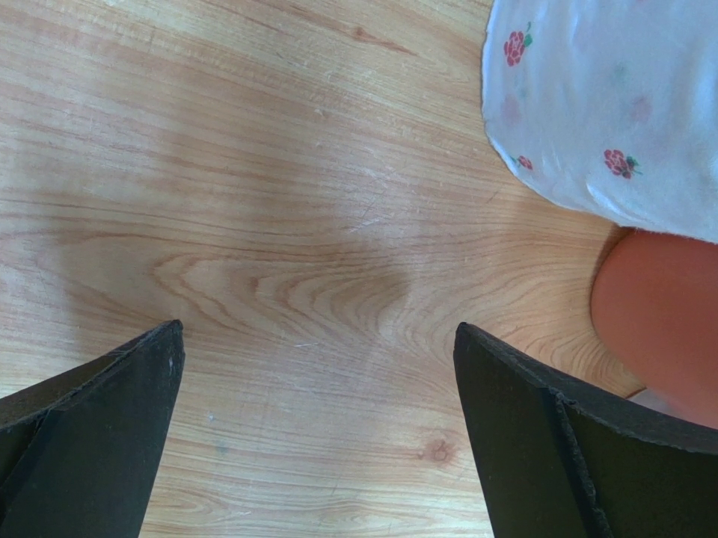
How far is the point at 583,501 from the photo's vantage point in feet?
0.262

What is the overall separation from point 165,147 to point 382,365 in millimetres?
105

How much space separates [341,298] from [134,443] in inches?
3.17

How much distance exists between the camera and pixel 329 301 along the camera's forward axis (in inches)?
6.46

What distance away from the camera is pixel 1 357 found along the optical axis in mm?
133

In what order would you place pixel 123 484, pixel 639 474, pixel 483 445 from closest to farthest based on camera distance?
pixel 639 474, pixel 123 484, pixel 483 445

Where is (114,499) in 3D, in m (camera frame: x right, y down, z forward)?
(-0.050, 0.047, 0.095)

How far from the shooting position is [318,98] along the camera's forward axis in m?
0.143

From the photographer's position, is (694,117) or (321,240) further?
(321,240)

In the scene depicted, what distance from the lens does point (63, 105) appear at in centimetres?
12.1

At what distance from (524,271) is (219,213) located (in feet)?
0.376

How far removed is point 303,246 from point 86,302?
0.067m

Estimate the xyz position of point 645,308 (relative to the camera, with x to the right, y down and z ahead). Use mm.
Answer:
(98, 14, 175)

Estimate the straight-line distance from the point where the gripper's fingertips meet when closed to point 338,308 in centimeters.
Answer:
2.0

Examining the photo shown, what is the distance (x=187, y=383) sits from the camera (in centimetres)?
15.5

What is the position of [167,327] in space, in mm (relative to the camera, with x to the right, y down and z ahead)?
(-53, 16, 130)

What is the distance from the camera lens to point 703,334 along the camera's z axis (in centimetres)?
15.4

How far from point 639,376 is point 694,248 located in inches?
2.07

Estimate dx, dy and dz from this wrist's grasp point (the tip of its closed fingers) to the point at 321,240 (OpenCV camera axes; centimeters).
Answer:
(0.0, -3.0, 0.8)

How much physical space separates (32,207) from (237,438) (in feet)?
0.325

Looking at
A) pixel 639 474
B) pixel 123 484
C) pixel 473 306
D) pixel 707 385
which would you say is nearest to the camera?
pixel 639 474

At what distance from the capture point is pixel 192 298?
14.7 centimetres

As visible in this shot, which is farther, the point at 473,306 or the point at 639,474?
the point at 473,306

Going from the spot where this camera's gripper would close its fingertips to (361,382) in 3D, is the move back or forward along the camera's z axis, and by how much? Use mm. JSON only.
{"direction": "forward", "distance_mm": 30}

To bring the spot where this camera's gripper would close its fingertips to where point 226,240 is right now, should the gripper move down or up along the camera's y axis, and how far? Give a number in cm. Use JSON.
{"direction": "up", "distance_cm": 2.9}

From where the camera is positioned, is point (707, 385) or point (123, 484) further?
point (707, 385)

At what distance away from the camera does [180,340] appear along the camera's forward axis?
143 millimetres
